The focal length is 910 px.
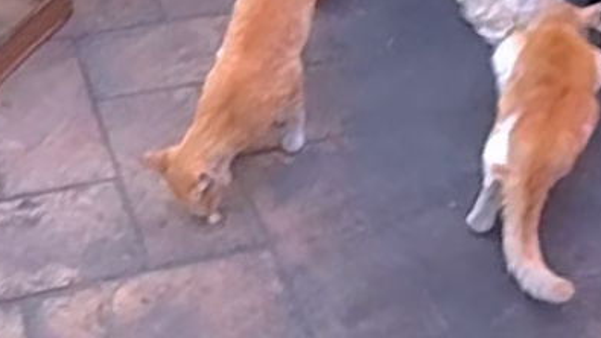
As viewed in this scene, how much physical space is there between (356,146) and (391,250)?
0.219 metres

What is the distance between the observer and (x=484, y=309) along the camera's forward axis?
1301 millimetres

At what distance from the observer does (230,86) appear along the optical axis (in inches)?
49.40

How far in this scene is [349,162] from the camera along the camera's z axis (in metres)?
1.481

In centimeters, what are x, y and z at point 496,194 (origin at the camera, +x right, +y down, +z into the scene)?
(28.1, 3.5, 136.9)

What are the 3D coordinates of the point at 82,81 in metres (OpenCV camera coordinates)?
(-0.378, -0.152, 1.543)

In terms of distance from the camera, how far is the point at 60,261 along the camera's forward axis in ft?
4.089

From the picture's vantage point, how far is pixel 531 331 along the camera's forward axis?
1.287 meters

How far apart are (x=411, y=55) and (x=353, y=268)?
0.542 meters

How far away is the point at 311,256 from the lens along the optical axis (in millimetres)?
1327

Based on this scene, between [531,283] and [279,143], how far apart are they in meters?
0.436

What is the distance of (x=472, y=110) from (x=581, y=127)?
26.0 centimetres

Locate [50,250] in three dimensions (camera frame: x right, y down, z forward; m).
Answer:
(-0.352, 0.116, 1.259)

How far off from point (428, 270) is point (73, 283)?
50.5cm

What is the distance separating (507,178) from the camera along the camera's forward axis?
1.348 metres

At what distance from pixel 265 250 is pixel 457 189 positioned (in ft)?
1.087

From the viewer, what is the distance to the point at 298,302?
1.264 m

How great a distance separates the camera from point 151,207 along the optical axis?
4.352ft
